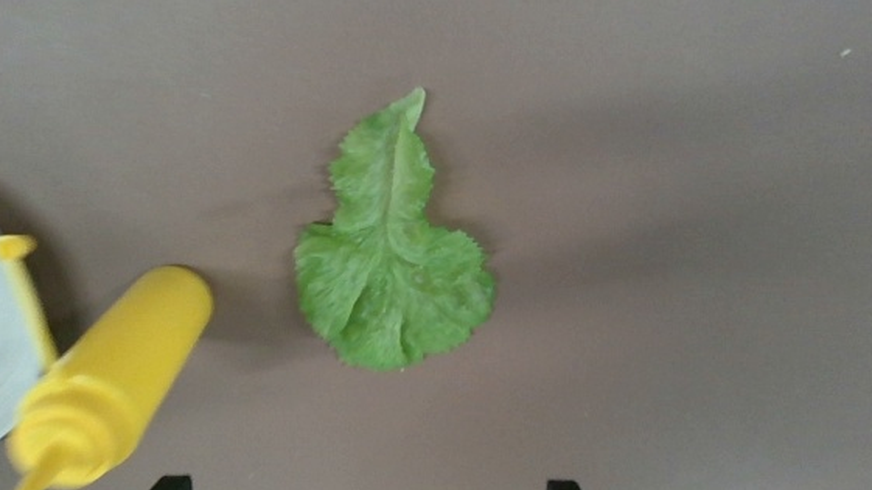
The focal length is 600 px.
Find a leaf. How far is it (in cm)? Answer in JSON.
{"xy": [398, 288], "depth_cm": 35.7}
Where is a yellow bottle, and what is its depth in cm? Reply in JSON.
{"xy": [84, 419], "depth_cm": 22.9}
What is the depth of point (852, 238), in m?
0.383
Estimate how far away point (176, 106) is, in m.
0.333
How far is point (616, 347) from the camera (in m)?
0.401
